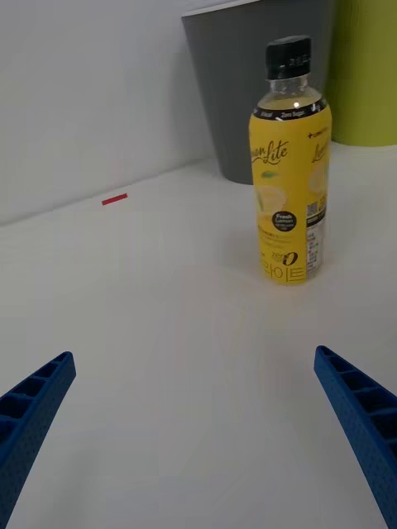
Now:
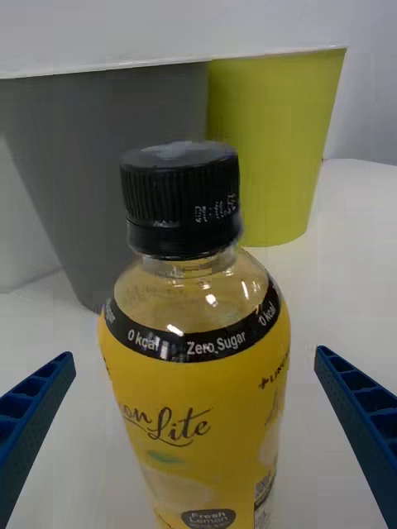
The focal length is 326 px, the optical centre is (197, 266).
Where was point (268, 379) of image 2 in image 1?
[312, 134]
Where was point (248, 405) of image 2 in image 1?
[303, 145]
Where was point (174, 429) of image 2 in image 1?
[273, 153]
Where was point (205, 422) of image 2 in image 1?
[285, 149]
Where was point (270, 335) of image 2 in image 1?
[315, 115]
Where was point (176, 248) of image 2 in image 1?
[282, 76]
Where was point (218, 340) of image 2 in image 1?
[293, 112]
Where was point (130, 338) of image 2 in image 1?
[261, 115]
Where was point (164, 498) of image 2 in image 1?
[265, 209]
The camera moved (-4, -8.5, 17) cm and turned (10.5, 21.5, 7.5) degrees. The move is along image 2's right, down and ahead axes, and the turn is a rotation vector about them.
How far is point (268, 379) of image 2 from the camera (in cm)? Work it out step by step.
Same point in image 1: (312, 134)
Lens distortion: small
Corrected for the turn = (312, 134) rotated by (-10.5, -21.5, -7.5) degrees = (170, 200)
Disparity in y = 200 - 379 = -179 px
Pixels from centre = 200 - 266 = -66 px
Depth = (focal length * move down - pixels from centre * move ahead) / disparity = (326 * (-8.5) - (-66) * 17) / (-179) = (-2771 - (-1122)) / (-179) = -1649 / (-179) = 9.2 cm
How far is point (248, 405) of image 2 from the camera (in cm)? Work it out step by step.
Same point in image 1: (303, 145)
Lens distortion: small
Corrected for the turn = (303, 145) rotated by (-10.5, -21.5, -7.5) degrees = (164, 209)
Disparity in y = 209 - 405 = -196 px
Pixels from centre = 209 - 266 = -57 px
Depth = (focal length * move down - pixels from centre * move ahead) / disparity = (326 * (-8.5) - (-57) * 17) / (-196) = (-2771 - (-969)) / (-196) = -1802 / (-196) = 9.2 cm
